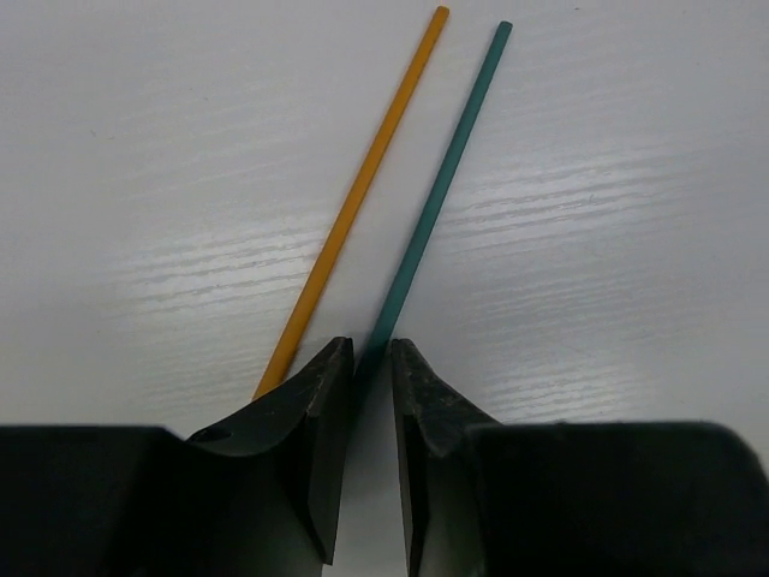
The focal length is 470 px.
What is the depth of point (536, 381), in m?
0.15
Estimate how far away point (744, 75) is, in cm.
15.0
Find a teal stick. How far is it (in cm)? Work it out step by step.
Location: (382, 329)
Edges: (362, 382), (506, 22)
Size in the image = sqrt((506 - 362)^2 + (382 - 22)^2) = 388 px
Real size ≈ 12.0 cm
Distance from the camera = focal length * real size / size in the image = 470 * 12.0 / 388 = 14.5 cm
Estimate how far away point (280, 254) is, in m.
0.15
